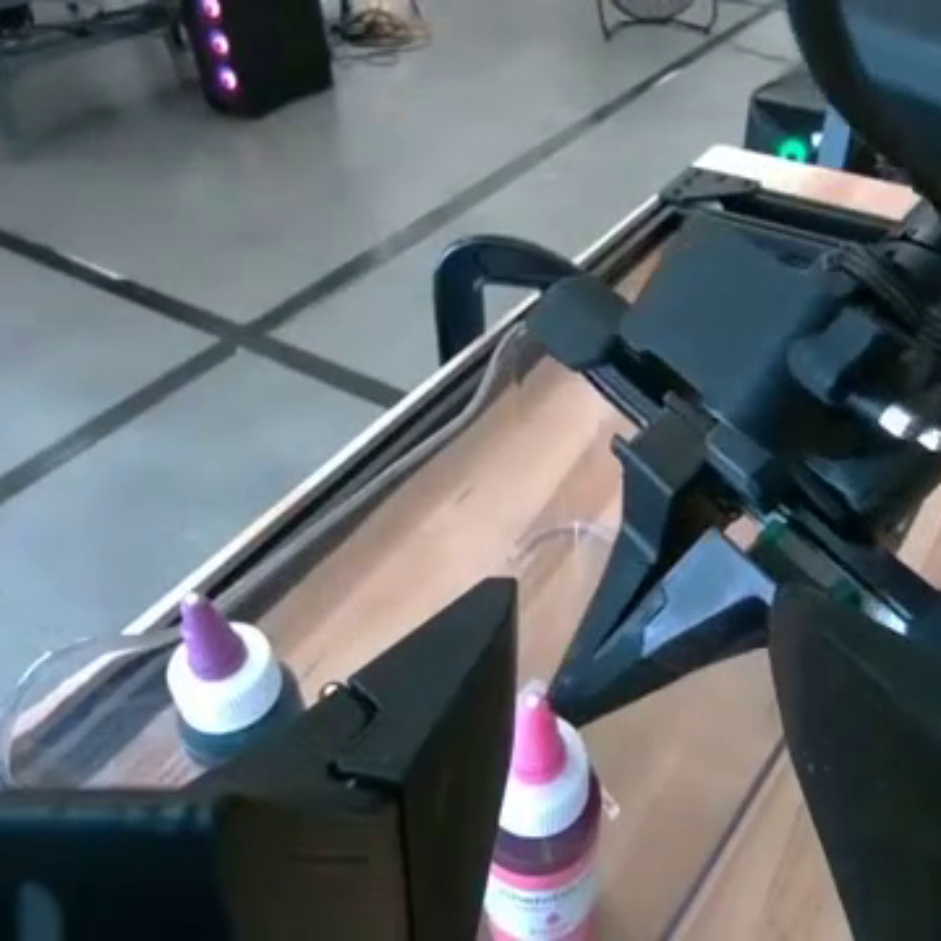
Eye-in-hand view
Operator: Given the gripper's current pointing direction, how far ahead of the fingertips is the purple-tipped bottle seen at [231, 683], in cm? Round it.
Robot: 9 centimeters.
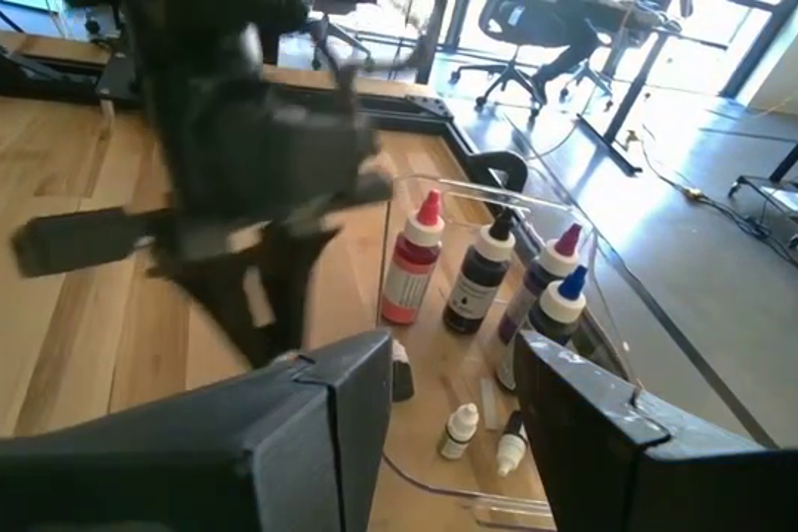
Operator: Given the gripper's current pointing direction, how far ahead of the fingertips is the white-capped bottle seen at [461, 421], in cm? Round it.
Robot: 16 centimeters.
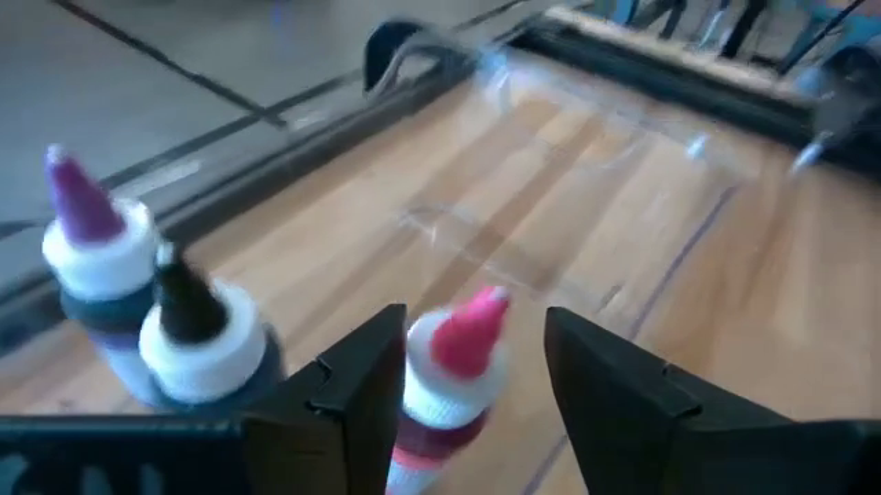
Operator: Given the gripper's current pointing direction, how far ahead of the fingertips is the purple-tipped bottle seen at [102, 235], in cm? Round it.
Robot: 2 centimeters.
